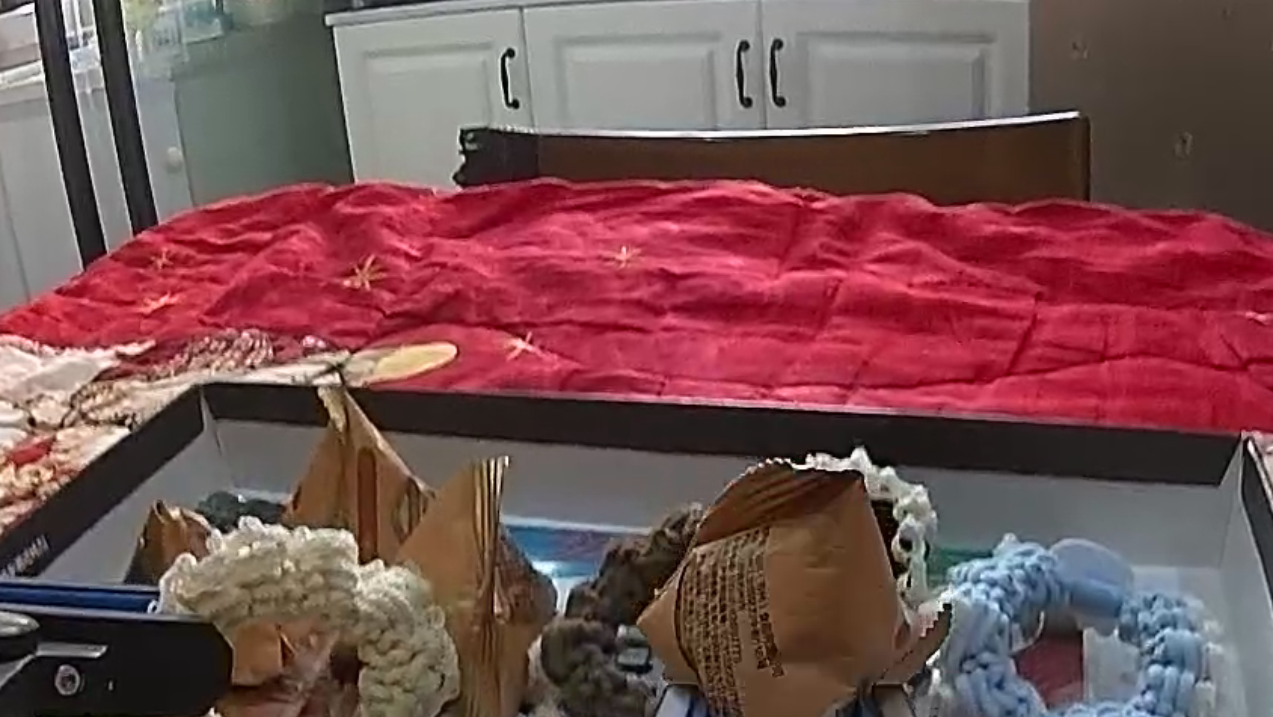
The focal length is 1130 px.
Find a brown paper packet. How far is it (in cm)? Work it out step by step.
Location: (495, 596)
Edges: (444, 484), (522, 702)
Size in the image = sqrt((522 - 444)^2 + (702 - 484)^2) = 232 px
Physical size: about 5.1 cm
Distance from the camera = focal length * physical size / size in the image = 1130 * 5.1 / 232 = 24.8 cm
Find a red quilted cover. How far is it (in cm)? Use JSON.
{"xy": [605, 290], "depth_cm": 48.5}
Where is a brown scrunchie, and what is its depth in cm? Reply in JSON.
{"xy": [596, 692], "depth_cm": 22.7}
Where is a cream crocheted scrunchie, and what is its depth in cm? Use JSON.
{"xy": [261, 569], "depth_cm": 19.9}
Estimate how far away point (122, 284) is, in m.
0.565
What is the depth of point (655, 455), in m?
0.307
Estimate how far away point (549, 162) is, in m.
0.801
